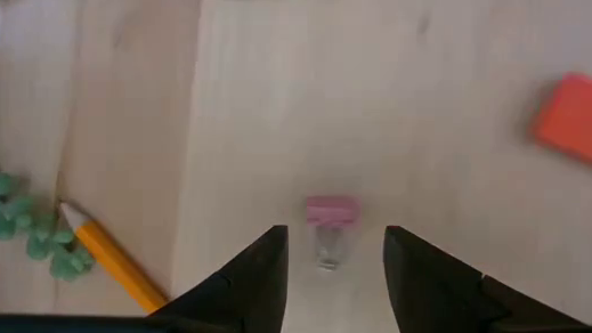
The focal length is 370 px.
Tell me how far it is between the small pink clip near (331, 212) and the pencil near (111, 259). (in m) Return JSON.

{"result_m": 0.081}

Report the depth value at the pencil near (111, 259). (in m) Return JSON.

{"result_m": 0.131}

What's the distance to the trailing plant near (22, 217) from the camera position (m)? Return JSON.

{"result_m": 0.132}

Compute the depth of the surface at (369, 130) in camera coordinates. (in m) Return JSON.

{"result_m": 0.121}

How far into the scene is the surface at (200, 303), counting from the camera (m)? Return JSON.

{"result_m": 0.060}

For this image, determine the depth of the small pink clip near (331, 212). (in m) Return JSON.

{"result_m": 0.121}

